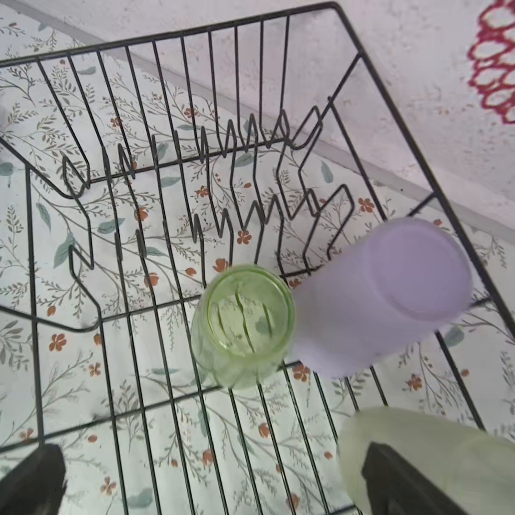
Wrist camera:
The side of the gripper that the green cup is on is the right.
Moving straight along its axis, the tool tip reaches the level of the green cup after 106 millimetres.
